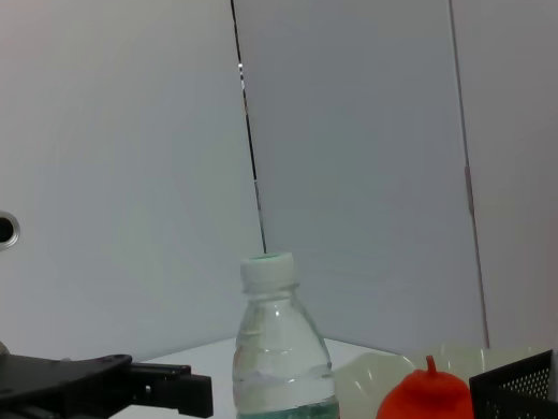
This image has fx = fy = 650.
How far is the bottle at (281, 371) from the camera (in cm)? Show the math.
Physical size ≈ 5.7 cm
Endpoints: (233, 377), (331, 366)
Size in pixels = √((331 − 233)² + (377 − 366)²) = 99 px
Depth = focal length × physical size / size in pixels = 650 × 5.7 / 99 = 37.4 cm
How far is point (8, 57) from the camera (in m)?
0.826
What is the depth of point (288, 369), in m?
0.360
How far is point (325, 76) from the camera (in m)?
0.815
